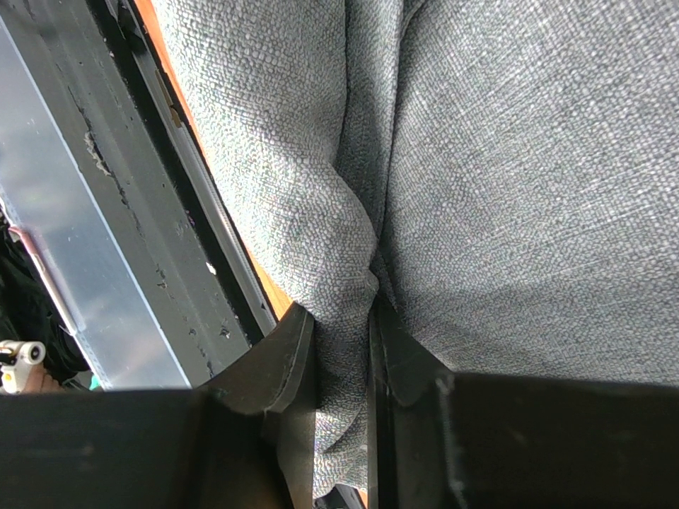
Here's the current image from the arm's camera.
From where this photo was taken, how far away is the napkin @ <575, 180>?
A) 0.17 meters
B) 0.09 meters
C) 0.05 meters
=> B
Guess how far pixel <341, 331> is from the lens.
A) 0.21 meters
B) 0.12 meters
=> B
Please tell me the depth of pixel <1, 140> as seen from the camera.
A) 0.89 meters
B) 0.23 meters
C) 1.73 meters
D) 0.45 meters
=> D
What's the straight distance from the napkin @ <575, 180> over to pixel <1, 140>?
A) 1.09 meters
B) 0.13 meters
C) 0.54 meters
D) 0.26 meters
=> C
What's the depth to pixel <167, 290>?
A) 0.16 meters
B) 0.53 meters
C) 0.29 meters
=> C
What is the distance between the camera and pixel <312, 136>?
A) 0.31 meters
B) 0.11 meters
C) 0.16 meters
D) 0.22 meters
=> B
